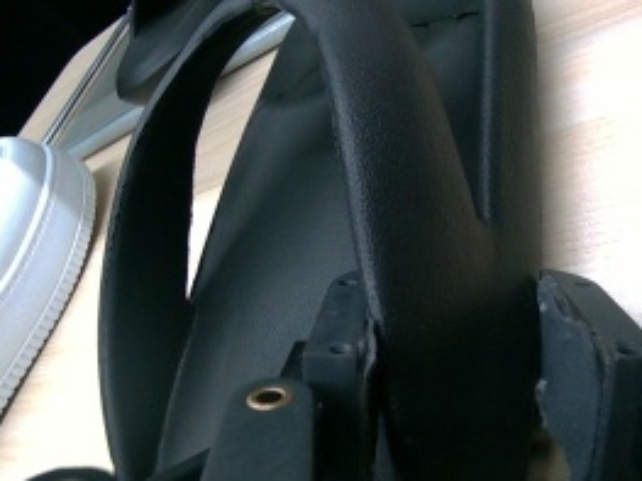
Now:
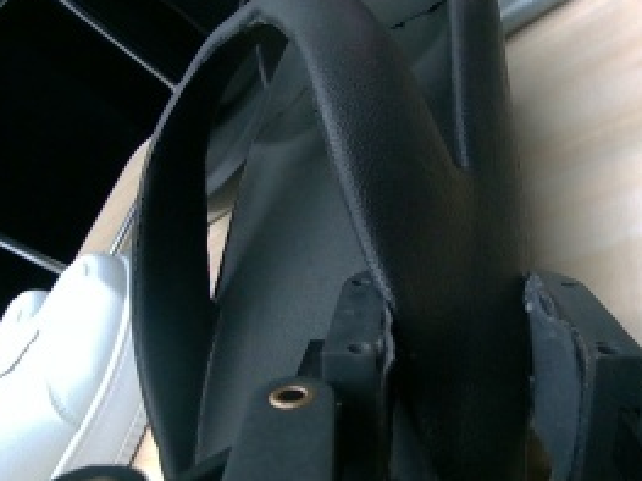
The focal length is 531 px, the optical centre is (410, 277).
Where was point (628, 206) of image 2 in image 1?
[573, 93]
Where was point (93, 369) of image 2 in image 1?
[0, 253]
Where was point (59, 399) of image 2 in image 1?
out of view
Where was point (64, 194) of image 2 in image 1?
out of view
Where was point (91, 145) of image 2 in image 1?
[32, 52]
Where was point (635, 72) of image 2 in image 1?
out of view
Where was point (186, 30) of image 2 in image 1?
out of view
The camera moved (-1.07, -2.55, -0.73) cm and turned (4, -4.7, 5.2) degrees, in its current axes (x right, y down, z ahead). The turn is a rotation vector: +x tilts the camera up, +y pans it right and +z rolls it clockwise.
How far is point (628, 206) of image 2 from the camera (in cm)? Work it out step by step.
Match in image 1: (573, 93)
Lens distortion: small
Without the rotation = (573, 93) rotated by (-4, 4.7, -5.2) degrees = (602, 113)
Shift in y = 113 - 206 = -93 px
Pixels from centre = 113 - 277 = -164 px
Depth = (focal length × move down - pixels from centre × move ahead) / shift = (531 × (-2.55) - (-164) × (-0.73)) / (-93) = (-1354.05 - 119.72) / (-93) = -1473.77 / (-93) = 15.8 cm
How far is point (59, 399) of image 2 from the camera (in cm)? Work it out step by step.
Match in image 1: out of view, so can't triangulate
Depth by eye ≈ 26.6 cm
